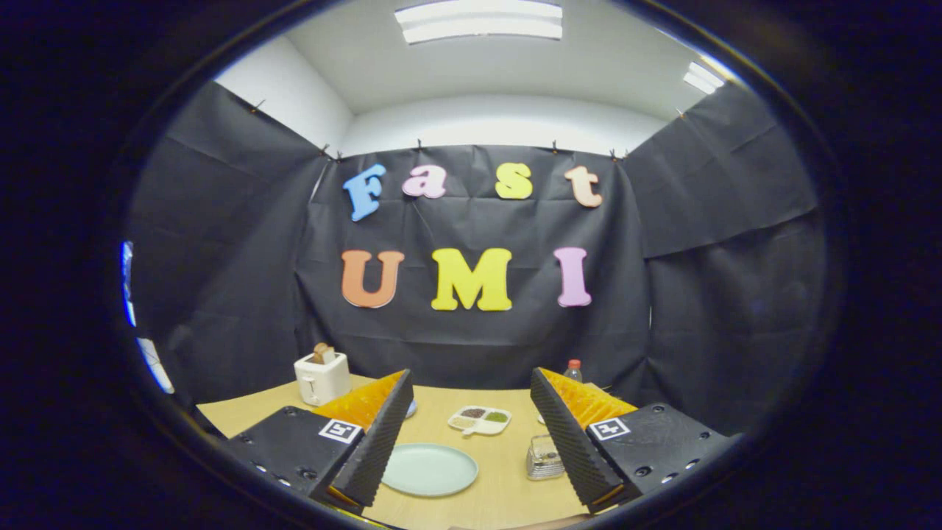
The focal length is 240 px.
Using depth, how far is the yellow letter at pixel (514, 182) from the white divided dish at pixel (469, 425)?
roughly 125.1 centimeters
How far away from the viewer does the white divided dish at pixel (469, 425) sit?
roughly 49.6 centimeters
